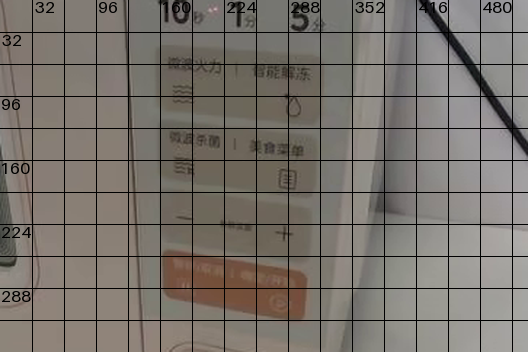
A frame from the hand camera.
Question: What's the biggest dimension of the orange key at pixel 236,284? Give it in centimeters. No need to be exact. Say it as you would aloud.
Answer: six centimetres

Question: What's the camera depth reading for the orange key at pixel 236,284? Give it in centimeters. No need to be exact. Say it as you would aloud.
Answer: twenty-three centimetres

